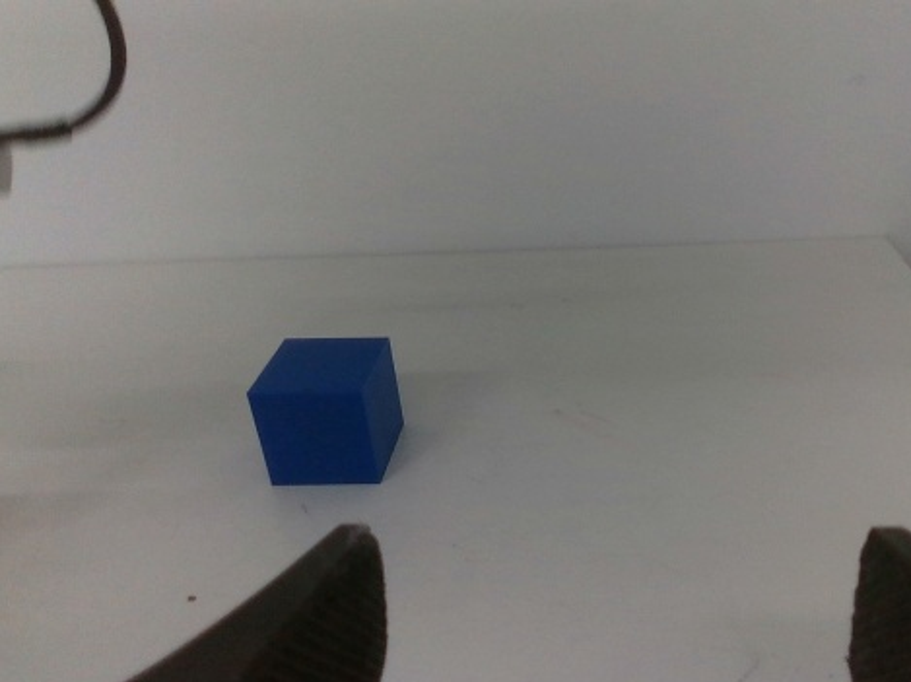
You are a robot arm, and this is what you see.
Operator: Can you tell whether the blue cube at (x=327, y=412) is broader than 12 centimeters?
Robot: no
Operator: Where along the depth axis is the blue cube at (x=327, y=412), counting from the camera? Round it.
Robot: 39 centimeters or so.
